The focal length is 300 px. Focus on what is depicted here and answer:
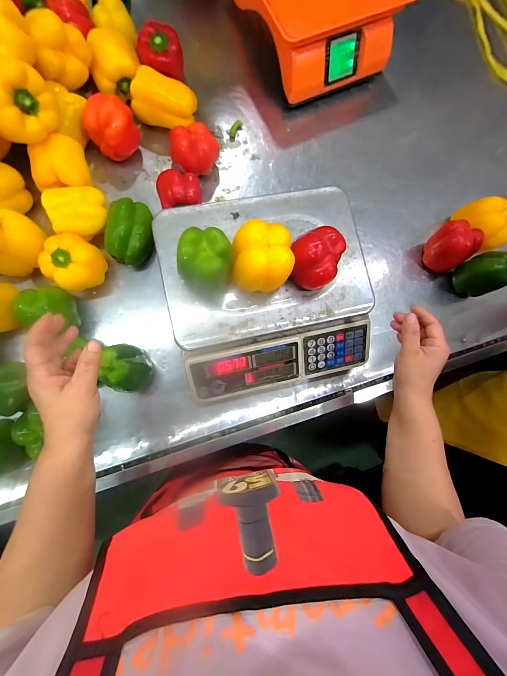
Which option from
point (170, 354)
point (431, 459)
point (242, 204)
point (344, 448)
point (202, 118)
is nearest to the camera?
point (431, 459)

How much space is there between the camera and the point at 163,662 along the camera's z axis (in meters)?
0.162

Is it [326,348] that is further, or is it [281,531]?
[326,348]

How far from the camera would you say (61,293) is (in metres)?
0.461

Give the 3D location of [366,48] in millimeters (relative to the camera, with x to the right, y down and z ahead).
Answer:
(213, -544, 564)

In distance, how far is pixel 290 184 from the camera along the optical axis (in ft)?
1.950

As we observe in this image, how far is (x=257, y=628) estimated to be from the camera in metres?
0.180

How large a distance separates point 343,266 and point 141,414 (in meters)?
0.432

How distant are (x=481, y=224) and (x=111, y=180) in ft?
2.263

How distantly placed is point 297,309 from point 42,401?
0.349 m

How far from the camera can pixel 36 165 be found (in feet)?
1.507

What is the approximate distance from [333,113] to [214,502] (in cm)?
73.8

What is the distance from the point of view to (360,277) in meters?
0.487

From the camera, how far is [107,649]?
167 mm

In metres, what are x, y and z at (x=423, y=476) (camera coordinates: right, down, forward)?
(0.221, 0.182, 0.387)

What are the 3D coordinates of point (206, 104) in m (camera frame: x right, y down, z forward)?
(-0.095, -0.467, 0.595)

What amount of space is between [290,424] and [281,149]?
0.536 meters

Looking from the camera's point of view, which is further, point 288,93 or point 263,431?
point 288,93

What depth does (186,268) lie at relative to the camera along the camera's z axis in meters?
0.366

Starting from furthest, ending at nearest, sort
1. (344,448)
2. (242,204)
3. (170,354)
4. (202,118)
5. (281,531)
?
(344,448), (202,118), (170,354), (242,204), (281,531)

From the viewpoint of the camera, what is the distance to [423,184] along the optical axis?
623 millimetres

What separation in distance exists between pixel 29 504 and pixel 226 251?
34.3cm

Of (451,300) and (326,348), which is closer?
(326,348)
